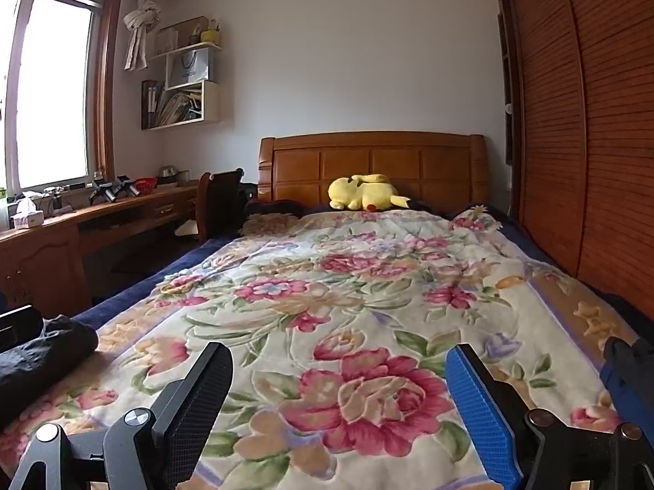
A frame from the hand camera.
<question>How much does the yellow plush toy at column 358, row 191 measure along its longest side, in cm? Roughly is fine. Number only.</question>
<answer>37</answer>
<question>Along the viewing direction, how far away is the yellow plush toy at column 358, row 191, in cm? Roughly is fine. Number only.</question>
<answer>187</answer>
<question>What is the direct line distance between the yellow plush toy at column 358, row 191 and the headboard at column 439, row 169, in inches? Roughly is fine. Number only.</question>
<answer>20</answer>
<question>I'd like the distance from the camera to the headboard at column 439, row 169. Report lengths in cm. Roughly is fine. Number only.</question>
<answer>193</answer>
